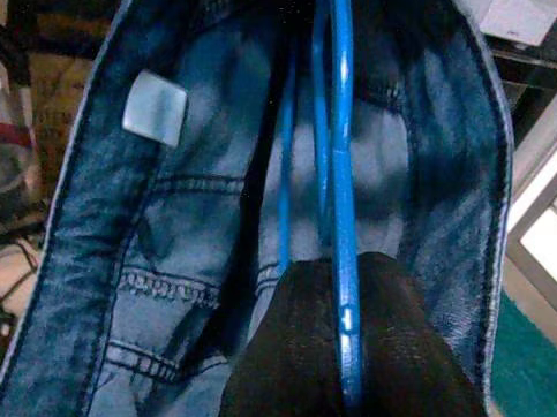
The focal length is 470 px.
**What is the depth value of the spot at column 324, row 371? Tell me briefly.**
I'd say 62 millimeters.

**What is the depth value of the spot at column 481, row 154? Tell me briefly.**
I'd say 141 millimeters.

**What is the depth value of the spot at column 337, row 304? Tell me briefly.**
I'd say 69 millimeters.

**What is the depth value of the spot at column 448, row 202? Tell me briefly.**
I'd say 151 millimeters.

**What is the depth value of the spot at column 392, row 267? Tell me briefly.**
I'd say 80 millimeters.

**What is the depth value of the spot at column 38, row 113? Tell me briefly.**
I'd say 976 millimeters.

